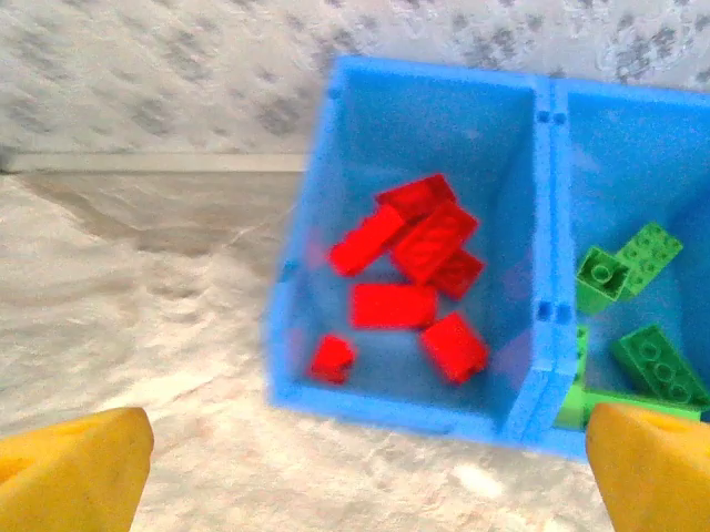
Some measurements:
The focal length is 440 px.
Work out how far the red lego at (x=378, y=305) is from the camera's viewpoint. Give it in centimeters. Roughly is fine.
Around 33cm.
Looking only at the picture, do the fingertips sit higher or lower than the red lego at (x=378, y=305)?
Lower.
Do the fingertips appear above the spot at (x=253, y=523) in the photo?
Yes.
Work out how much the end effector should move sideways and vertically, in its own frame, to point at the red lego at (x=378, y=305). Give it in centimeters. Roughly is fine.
Right: 1cm; down: 10cm.
